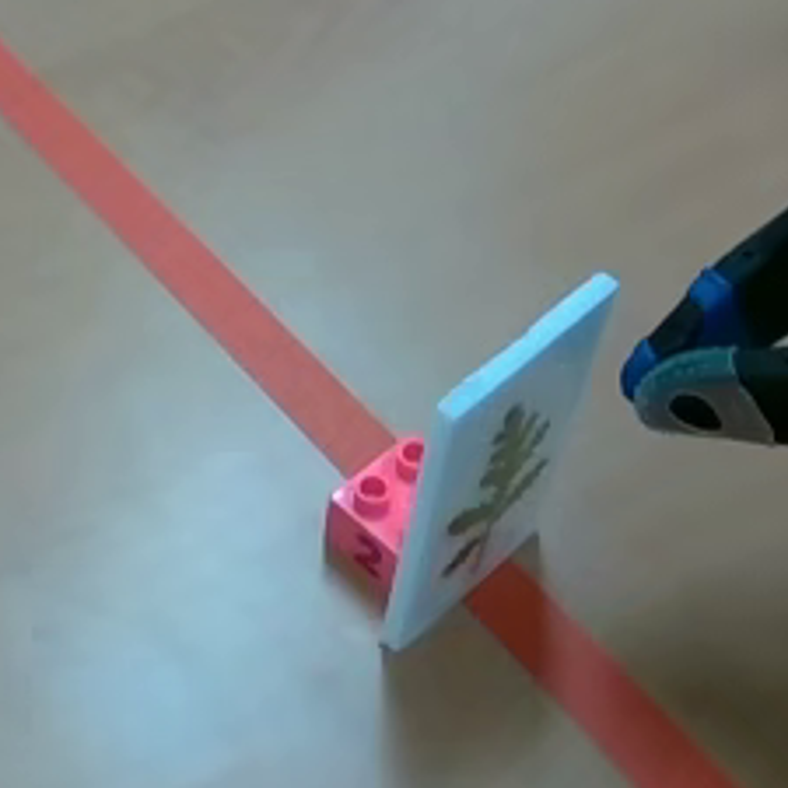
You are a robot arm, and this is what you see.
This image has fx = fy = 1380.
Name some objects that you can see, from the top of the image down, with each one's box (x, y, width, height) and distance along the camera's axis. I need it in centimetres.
- white tile: [382, 273, 234, 375], 29.1 cm
- pink toy block: [326, 438, 98, 157], 34.4 cm

